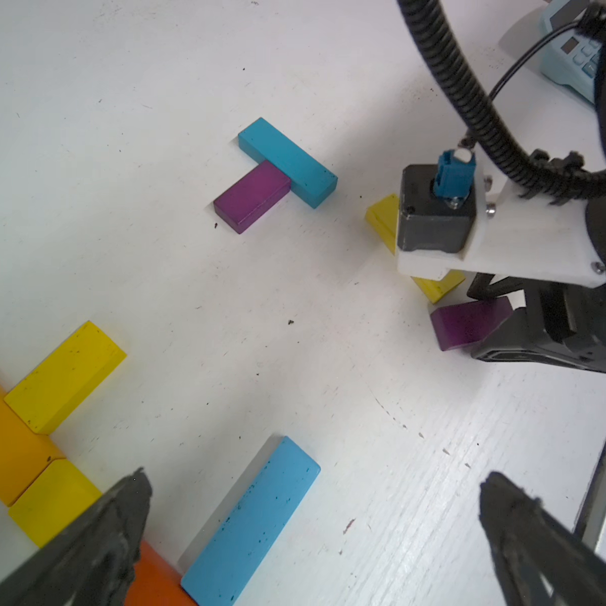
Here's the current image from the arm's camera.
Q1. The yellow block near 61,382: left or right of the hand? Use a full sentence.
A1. To line up with the yellow block near 61,382, the gripper must shift left.

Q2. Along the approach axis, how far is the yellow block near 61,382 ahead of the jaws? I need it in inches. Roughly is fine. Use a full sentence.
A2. Depth-wise, along the approach, the yellow block near 61,382 lies in front of the fingers by 4 inches.

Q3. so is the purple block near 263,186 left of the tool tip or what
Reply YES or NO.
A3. YES.

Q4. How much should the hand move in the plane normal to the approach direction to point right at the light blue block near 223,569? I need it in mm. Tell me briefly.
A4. Go 48 millimeters left and 114 millimeters down.

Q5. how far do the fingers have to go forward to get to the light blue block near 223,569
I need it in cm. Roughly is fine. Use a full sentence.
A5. Along where the gripper points, the separation between its tips and the light blue block near 223,569 is 4 centimeters.

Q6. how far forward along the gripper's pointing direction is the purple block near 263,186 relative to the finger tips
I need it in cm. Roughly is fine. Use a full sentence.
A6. To be level with the purple block near 263,186, the gripper must still advance 22 centimeters.

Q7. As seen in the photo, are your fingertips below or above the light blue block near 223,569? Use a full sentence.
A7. The fingertips appear above the light blue block near 223,569 in the photo.

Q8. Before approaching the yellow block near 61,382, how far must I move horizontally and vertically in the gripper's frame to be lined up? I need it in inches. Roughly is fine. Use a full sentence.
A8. It's 6 inches left and 2 inches down in the gripper's frame.

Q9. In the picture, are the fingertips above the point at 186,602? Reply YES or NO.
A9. YES.

